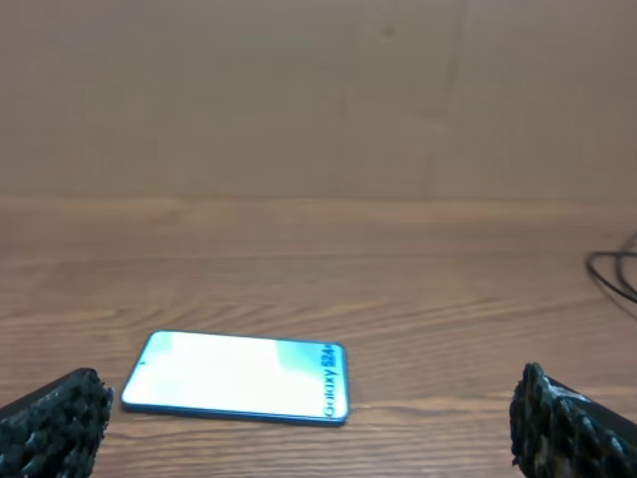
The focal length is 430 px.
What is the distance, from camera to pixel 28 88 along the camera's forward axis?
520 millimetres

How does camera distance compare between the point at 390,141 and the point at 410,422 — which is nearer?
the point at 410,422

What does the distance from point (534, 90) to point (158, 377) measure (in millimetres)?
618

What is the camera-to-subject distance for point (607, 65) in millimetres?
623

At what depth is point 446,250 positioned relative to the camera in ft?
1.751

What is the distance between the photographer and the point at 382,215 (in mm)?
606

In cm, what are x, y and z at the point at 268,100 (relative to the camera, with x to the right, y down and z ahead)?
(-6.6, -18.4, 57.2)

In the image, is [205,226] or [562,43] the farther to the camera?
[562,43]

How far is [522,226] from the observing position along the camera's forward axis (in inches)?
24.07

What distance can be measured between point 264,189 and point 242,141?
0.251 ft

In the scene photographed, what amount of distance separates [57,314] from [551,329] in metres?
0.454

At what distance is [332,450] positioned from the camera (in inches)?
11.06

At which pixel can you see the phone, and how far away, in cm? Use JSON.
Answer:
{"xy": [238, 379], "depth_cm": 31.6}

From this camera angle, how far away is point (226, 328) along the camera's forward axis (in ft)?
1.234

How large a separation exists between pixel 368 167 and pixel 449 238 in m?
0.161

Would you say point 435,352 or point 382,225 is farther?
point 382,225

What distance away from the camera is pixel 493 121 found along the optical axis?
63.6 cm

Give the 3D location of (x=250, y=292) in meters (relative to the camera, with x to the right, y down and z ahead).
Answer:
(-0.067, 0.053, 0.424)
